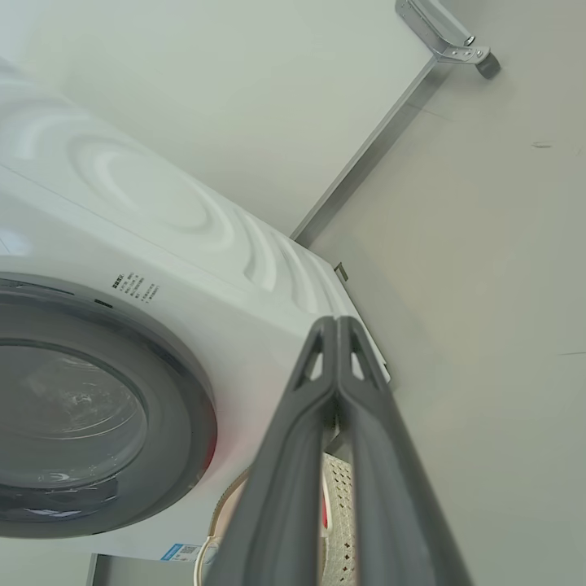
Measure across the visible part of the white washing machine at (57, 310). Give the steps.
Actual span ~ 73.8 cm
Opposite edges: (23, 537), (88, 114)
Span in the image = sqrt((88 - 23)**2 + (537 - 114)**2) = 428 px
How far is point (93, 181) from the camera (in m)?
0.540
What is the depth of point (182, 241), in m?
0.591
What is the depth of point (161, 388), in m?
0.538
